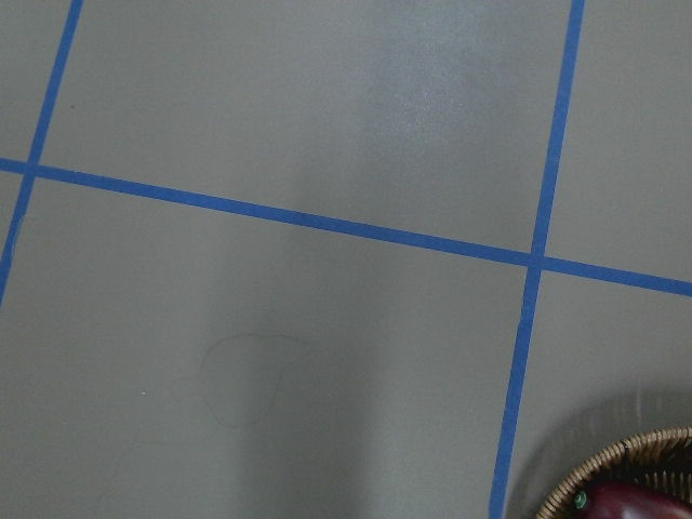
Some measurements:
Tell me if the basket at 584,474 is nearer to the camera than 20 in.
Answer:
yes
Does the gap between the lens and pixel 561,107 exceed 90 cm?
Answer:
no
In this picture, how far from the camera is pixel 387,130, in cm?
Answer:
38.6
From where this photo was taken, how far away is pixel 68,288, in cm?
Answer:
39.0
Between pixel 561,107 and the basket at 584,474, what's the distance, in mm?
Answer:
260
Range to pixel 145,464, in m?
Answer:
0.372
